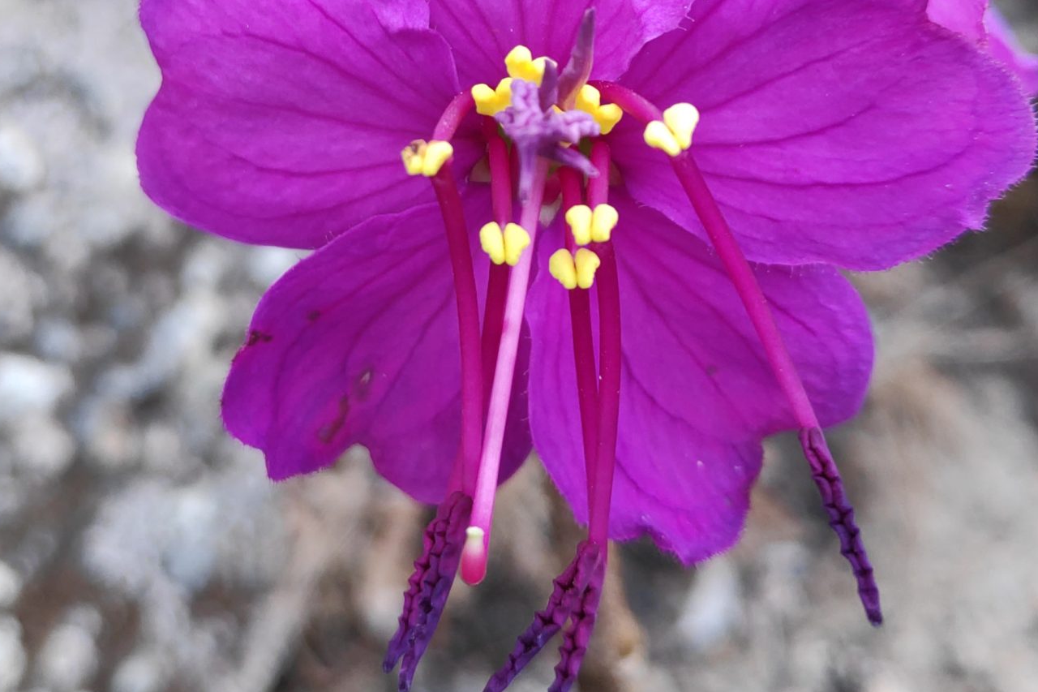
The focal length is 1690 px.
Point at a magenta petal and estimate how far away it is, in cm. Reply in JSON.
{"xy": [831, 90], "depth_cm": 10.7}
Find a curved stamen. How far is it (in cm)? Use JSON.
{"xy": [470, 418], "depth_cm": 10.1}
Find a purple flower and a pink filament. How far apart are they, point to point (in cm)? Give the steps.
Purple flower: at (572, 139), depth ≈ 10.7 cm
Pink filament: at (501, 397), depth ≈ 10.1 cm
Gap in the image plane ≈ 1.6 cm
Depth gap = 10.7 − 10.1 = 0.6 cm
Straight-line distance = √(gap in the image plane² + depth gap²) = √(1.6² + 0.6²) = 1.7 cm
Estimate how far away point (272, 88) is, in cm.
10.9
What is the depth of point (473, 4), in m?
0.111
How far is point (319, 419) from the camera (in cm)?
11.3
